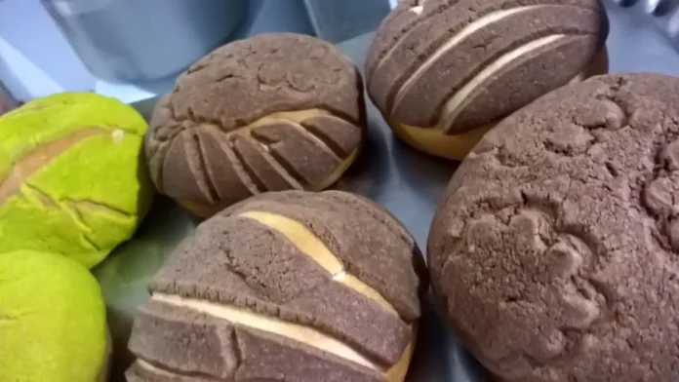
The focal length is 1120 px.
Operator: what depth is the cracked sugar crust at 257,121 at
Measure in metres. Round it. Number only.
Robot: 0.47
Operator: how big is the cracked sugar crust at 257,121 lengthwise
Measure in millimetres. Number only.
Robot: 95
